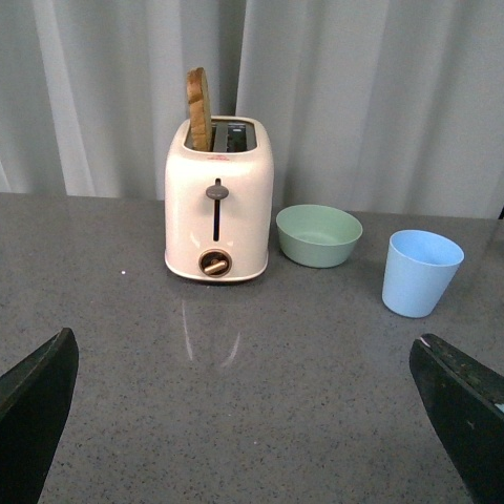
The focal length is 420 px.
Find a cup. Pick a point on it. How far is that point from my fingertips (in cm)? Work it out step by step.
Where the fingertips would meet: pixel (240, 346), depth ≈ 10.2 cm
Cup: pixel (412, 288), depth ≈ 46.7 cm
Forward = object depth - fingertip depth = 46.7 - 10.2 = 36.5 cm
Right of the fingertips ≈ 22.5 cm
Down from the fingertips ≈ 1.2 cm
Distance = sqrt(forward^2 + right^2 + down^2) = sqrt(36.5^2 + 22.5^2 + 1.2^2) = 42.9 cm
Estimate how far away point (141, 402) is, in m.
0.384
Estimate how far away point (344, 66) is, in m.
0.612
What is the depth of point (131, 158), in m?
0.746
